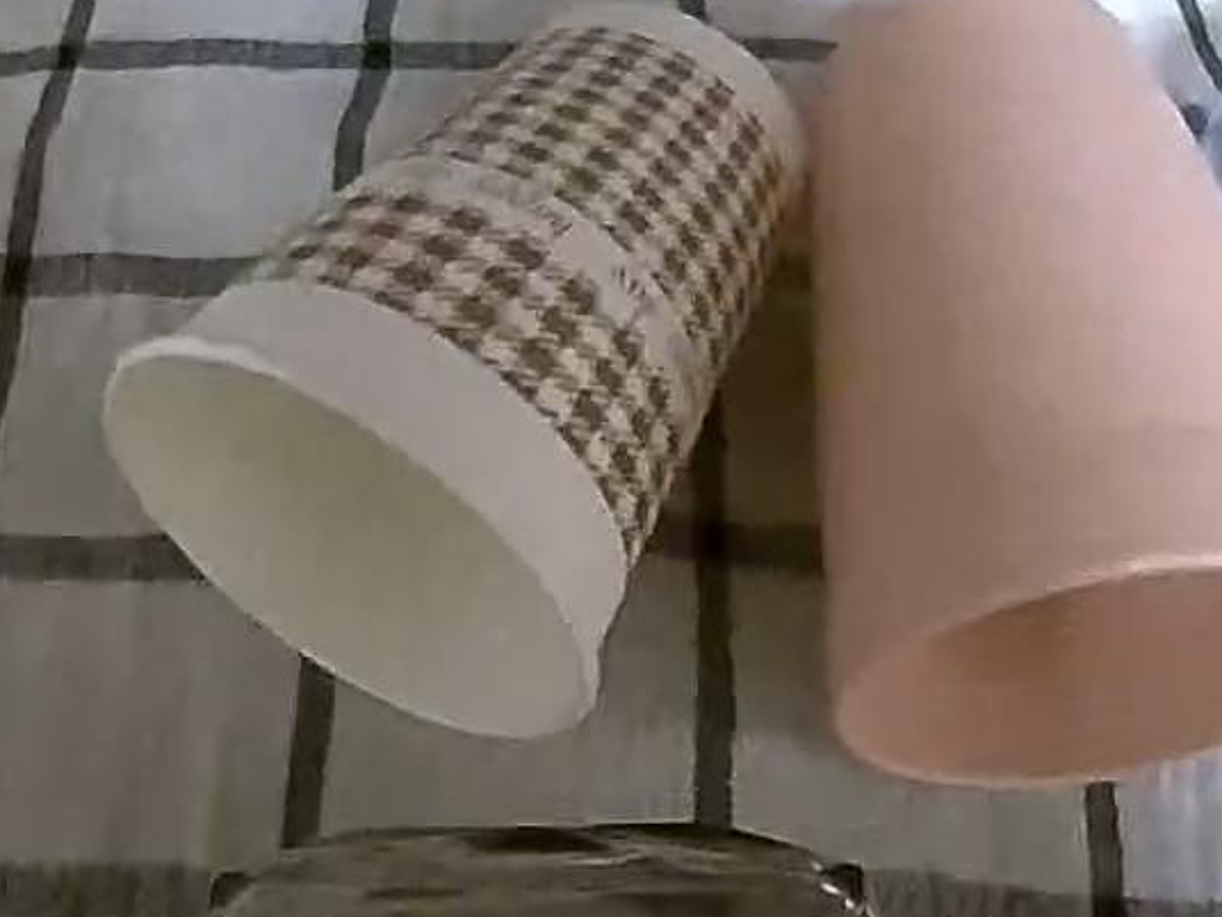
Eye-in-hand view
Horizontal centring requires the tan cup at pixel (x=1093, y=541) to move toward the left.
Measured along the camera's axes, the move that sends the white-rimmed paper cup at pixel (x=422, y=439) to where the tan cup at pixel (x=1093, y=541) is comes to 7.1 cm to the right, 1.1 cm down and 0.4 cm back.
